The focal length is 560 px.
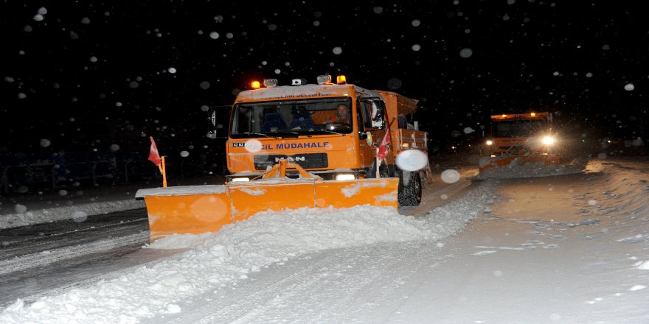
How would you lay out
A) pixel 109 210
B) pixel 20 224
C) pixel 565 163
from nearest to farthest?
1. pixel 20 224
2. pixel 109 210
3. pixel 565 163

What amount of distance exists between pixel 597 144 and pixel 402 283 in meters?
64.9

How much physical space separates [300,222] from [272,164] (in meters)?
1.77

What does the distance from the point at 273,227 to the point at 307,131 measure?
7.27 feet

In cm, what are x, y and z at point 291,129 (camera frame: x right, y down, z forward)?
(-55, -55, 937)

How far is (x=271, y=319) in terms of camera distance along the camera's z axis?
13.9 ft

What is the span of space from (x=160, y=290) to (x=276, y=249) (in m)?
1.95

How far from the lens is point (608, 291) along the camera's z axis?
441cm

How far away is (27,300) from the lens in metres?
5.08

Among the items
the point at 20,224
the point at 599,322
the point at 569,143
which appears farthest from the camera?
the point at 569,143

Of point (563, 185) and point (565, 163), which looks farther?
point (565, 163)

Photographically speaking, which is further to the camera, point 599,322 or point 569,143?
point 569,143

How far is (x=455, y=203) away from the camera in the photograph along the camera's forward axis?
37.5ft

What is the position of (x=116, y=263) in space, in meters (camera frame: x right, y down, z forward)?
(-2.48, 1.21, 6.73)

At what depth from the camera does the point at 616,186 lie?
1305cm

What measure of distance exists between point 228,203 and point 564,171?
52.7 feet

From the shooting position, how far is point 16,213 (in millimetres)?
12516

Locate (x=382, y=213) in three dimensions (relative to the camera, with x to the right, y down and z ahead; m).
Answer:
(0.82, 0.74, 7.99)

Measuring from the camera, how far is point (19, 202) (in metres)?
15.2

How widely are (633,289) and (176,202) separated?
6.03 metres

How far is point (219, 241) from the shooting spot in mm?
7102

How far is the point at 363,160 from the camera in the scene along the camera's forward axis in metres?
9.22

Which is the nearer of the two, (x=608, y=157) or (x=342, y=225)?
(x=342, y=225)
